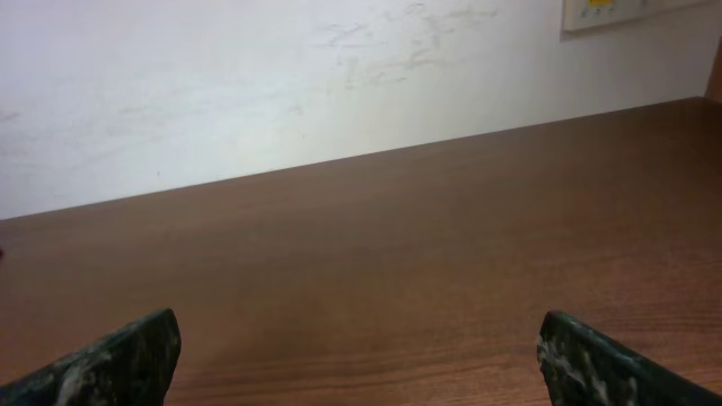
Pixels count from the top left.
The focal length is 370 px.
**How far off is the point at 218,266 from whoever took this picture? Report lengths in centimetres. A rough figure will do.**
42

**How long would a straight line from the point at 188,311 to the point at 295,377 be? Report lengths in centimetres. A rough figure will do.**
15

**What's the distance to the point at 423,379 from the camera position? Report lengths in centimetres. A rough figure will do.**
26

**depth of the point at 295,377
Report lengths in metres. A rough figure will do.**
0.28

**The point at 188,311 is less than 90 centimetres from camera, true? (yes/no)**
yes

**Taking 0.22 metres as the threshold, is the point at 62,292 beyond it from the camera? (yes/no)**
yes

